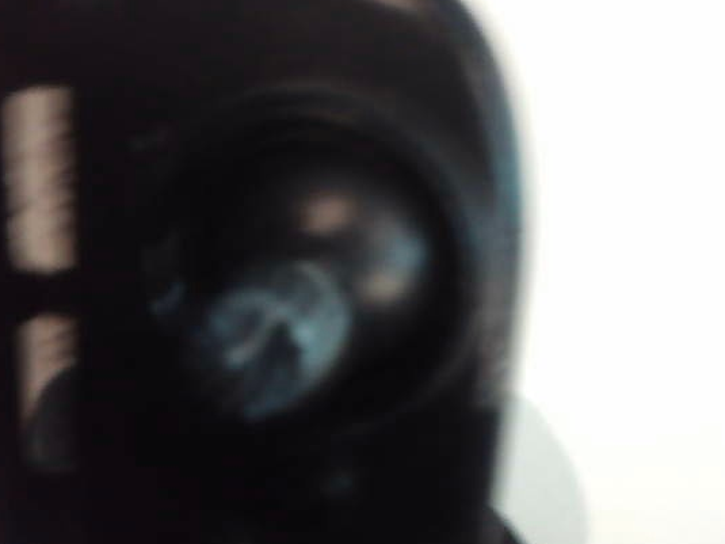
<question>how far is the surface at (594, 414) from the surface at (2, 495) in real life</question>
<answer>~8.8 cm</answer>
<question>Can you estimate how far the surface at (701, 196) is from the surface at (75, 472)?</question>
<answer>~9.3 cm</answer>
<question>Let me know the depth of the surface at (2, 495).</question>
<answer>~8.1 cm</answer>
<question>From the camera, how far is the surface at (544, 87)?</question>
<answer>~8.7 cm</answer>
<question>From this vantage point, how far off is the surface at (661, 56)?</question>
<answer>~8.5 cm</answer>
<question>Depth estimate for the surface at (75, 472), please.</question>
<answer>~7.7 cm</answer>
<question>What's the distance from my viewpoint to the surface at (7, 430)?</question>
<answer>~7.8 cm</answer>
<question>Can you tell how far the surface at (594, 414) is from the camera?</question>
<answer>~10.4 cm</answer>
